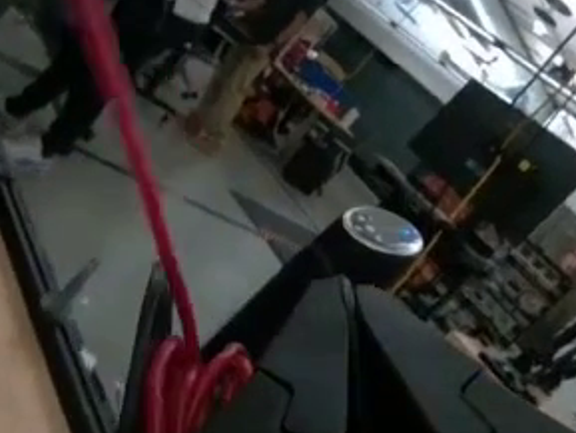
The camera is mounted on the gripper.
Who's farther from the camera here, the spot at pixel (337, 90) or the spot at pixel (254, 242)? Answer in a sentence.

Between the spot at pixel (337, 90) and the spot at pixel (254, 242), the more distant from the lens is the spot at pixel (337, 90).

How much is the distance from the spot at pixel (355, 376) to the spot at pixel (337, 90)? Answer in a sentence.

A straight line from the spot at pixel (355, 376) to the spot at pixel (337, 90) would be 15.7 feet long.

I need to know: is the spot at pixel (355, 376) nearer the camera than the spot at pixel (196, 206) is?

yes

